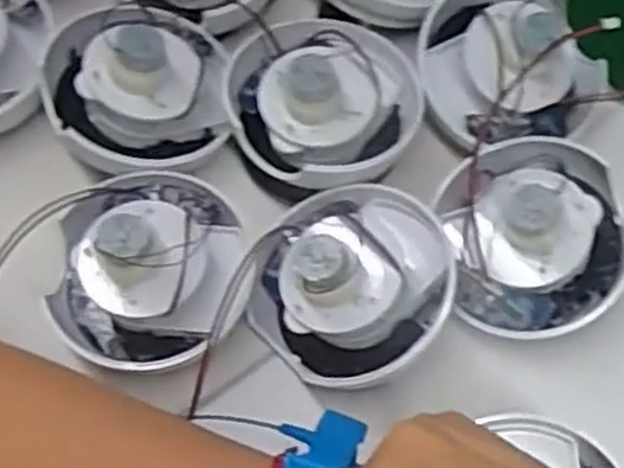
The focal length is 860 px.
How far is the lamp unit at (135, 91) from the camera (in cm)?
46.3
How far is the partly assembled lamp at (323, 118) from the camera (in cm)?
46.5
